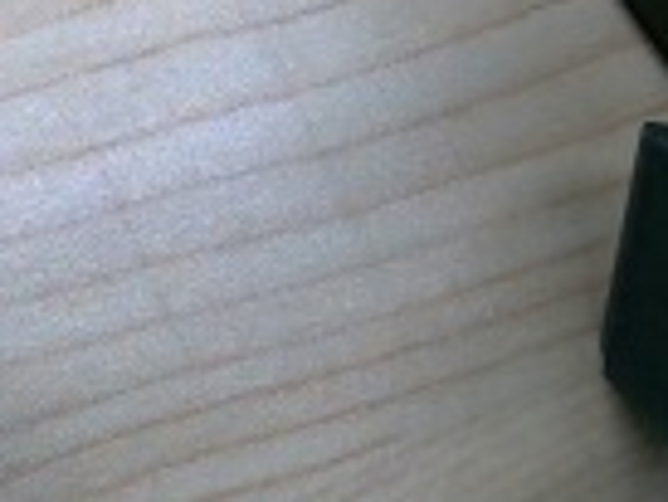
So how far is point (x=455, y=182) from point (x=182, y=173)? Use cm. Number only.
2.8

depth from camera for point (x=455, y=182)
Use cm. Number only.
11.4

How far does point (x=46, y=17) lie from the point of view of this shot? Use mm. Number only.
113

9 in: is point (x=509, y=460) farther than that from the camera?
No

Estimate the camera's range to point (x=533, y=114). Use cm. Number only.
11.9

